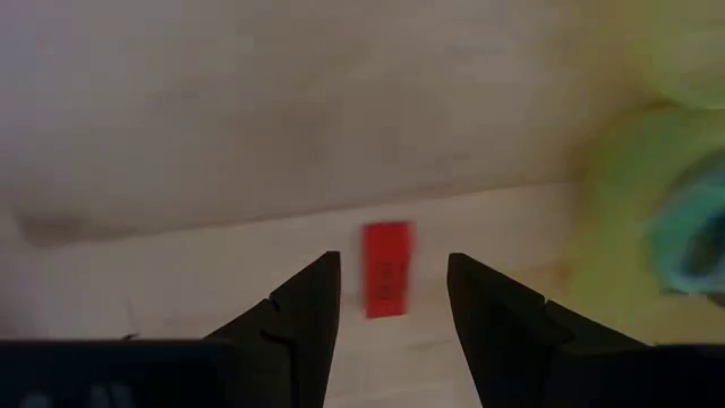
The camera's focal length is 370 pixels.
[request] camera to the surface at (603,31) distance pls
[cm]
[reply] Around 12.5cm.
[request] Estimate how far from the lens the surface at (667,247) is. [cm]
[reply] Around 15.0cm.
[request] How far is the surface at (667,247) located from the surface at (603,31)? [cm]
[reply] Around 9.2cm.
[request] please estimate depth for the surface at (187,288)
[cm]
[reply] Around 15.7cm.
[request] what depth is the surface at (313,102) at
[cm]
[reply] Around 12.3cm.
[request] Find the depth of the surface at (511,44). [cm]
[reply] Around 12.3cm.
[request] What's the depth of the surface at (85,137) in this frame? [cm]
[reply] Around 11.9cm.
